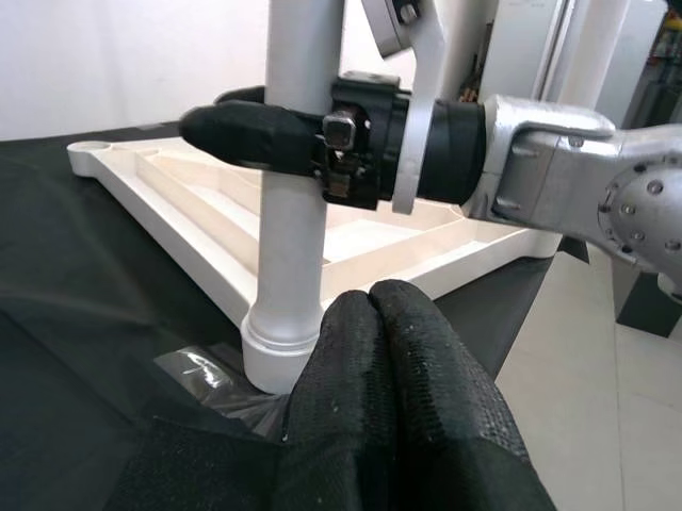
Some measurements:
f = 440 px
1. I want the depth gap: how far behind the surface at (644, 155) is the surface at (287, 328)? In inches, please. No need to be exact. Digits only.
3
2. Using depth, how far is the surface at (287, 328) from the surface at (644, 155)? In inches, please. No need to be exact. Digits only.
7
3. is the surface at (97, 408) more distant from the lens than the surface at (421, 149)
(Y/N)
Y
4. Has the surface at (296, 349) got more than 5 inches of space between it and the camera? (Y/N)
Y
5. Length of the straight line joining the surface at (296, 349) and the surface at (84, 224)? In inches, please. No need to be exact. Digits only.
12
